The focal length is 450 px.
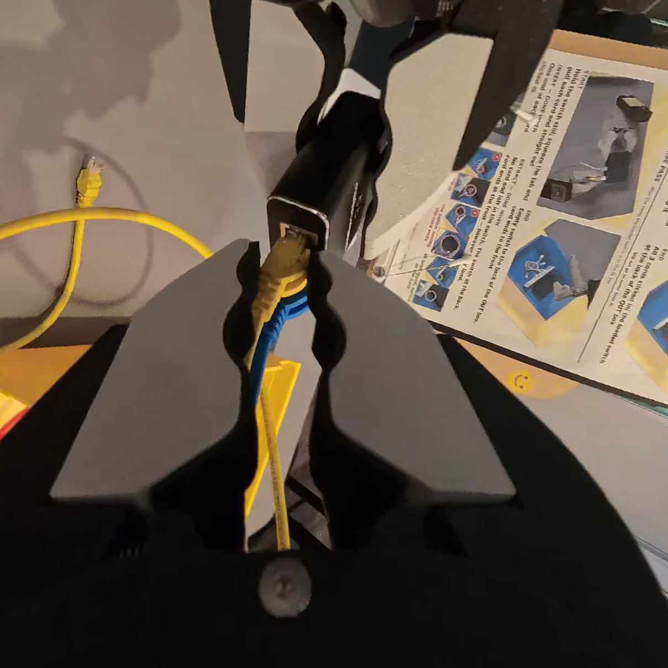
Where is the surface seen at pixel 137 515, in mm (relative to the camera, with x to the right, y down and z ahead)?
(-28, 25, 64)

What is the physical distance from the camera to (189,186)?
39.1 centimetres

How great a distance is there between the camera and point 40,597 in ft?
0.168

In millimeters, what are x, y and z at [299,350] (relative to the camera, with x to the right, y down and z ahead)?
(-59, 19, 690)

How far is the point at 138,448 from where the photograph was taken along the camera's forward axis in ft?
0.231

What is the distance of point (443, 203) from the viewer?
1.491ft

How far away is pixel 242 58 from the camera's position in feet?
0.425

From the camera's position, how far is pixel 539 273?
18.04 inches

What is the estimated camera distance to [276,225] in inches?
5.41

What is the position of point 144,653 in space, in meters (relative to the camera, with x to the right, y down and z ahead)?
(-0.020, 0.032, 0.048)

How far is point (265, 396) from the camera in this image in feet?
1.683

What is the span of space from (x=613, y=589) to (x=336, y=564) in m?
0.034

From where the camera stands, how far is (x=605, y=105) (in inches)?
16.08
